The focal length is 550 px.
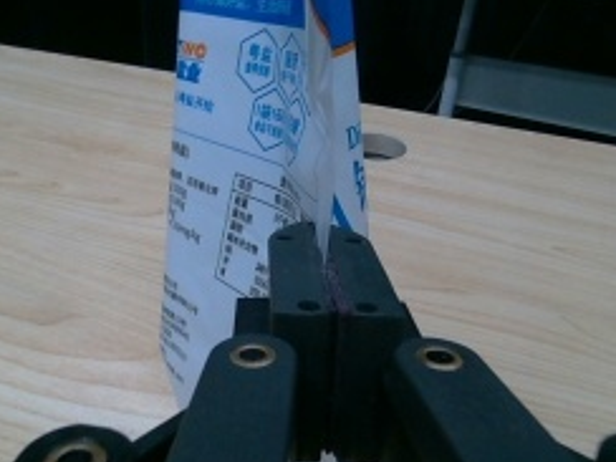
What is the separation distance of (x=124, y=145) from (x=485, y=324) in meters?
0.283

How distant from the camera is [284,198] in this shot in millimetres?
115

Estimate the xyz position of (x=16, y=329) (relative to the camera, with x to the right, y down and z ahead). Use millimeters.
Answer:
(-132, 45, 237)

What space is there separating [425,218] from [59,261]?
0.210m

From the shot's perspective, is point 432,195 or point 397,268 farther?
point 432,195

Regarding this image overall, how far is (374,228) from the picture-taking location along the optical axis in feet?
1.063

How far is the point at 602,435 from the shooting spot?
8.26 inches

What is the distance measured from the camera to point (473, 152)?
1.367 ft

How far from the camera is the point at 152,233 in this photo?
0.307 m

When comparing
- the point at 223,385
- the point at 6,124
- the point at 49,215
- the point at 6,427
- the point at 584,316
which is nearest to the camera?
the point at 223,385

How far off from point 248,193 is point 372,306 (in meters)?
0.049

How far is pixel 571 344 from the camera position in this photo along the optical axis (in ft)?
0.822

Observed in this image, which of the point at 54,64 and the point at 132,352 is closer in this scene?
the point at 132,352

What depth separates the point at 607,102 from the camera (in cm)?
144.2

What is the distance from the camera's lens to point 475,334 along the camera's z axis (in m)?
0.253

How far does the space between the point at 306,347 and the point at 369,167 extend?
1.043 feet

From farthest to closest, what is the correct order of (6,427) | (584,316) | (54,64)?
1. (54,64)
2. (584,316)
3. (6,427)

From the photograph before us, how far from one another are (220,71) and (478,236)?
23.9cm

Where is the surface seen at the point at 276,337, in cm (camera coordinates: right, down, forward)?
(-0.5, 1.6, 8.0)

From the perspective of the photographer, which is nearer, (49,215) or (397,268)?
(397,268)

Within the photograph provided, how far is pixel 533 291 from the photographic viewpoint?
282 millimetres

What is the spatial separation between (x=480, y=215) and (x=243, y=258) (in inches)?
9.61

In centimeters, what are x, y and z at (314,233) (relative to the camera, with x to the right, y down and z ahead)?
(0.1, 0.1, 11.0)
